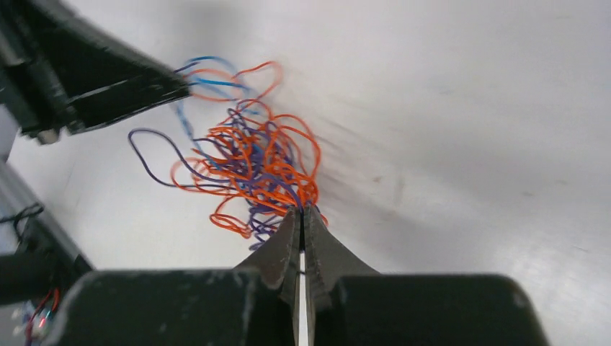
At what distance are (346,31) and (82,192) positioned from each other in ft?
1.256

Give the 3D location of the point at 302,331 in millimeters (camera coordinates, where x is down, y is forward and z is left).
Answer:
(40, 79, 1)

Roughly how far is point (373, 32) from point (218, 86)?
0.502 feet

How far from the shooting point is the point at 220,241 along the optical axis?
0.908 feet

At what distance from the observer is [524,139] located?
177 mm

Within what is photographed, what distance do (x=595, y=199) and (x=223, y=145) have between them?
253 millimetres

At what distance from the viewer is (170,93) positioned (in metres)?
0.233

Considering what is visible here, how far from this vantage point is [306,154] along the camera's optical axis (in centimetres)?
24.4

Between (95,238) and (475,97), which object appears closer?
(475,97)

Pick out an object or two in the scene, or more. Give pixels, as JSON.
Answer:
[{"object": "cables", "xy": [248, 162]}]

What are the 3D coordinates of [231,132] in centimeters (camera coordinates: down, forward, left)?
(-3.8, 27.2, 6.5)

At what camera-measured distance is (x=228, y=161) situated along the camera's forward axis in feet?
0.867

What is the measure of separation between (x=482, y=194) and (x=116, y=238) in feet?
1.207

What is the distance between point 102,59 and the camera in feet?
0.642

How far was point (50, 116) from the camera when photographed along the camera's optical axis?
0.190m

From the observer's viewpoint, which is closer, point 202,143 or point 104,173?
point 202,143

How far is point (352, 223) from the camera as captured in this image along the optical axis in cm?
22.0

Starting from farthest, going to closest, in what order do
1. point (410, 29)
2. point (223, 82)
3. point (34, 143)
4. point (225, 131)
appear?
point (34, 143), point (223, 82), point (225, 131), point (410, 29)
